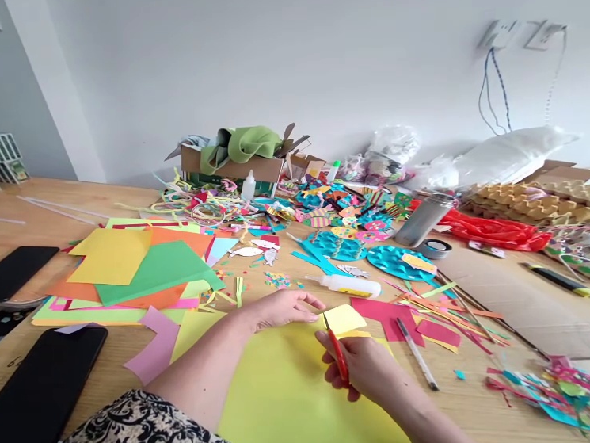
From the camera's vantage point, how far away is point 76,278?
361mm

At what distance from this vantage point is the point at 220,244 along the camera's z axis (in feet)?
1.787

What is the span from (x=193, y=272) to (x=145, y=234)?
0.183m

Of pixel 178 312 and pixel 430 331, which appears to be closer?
pixel 178 312

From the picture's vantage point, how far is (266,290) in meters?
0.448

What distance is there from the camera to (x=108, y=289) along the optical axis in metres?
0.354

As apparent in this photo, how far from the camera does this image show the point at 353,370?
26.4cm

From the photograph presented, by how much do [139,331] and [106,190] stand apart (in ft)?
2.279

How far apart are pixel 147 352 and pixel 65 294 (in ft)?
0.648

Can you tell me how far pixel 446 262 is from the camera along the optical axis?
0.673 metres

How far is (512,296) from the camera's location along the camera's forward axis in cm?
60.0

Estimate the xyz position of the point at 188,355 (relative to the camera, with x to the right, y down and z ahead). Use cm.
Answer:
(-11.8, 19.9, 24.3)

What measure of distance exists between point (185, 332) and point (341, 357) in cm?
21.7

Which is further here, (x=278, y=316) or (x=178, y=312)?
(x=178, y=312)

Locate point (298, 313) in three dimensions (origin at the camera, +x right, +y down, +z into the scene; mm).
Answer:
(4, 172, 340)

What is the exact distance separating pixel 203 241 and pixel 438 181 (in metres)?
1.042

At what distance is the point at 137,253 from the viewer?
441mm

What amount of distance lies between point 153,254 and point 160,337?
0.214m

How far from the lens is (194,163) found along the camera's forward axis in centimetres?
72.9

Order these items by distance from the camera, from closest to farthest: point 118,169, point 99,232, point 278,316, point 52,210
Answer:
point 278,316
point 99,232
point 52,210
point 118,169

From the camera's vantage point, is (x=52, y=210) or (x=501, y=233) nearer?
(x=52, y=210)

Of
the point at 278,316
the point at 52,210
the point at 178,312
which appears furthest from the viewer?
the point at 52,210

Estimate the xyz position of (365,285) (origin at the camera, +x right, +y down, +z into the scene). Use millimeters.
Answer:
(127, 160, 480)
